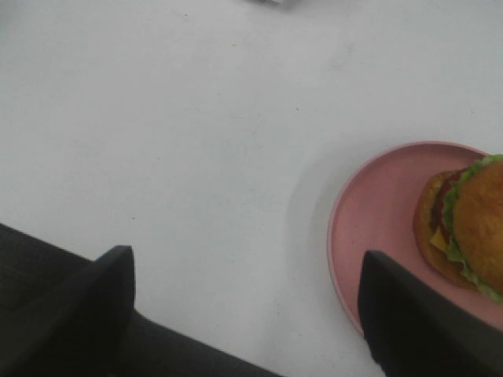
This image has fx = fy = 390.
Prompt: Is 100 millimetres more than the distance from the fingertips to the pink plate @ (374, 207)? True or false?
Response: False.

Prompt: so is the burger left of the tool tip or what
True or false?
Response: False.

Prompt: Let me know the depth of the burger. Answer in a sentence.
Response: It's 289 millimetres away.

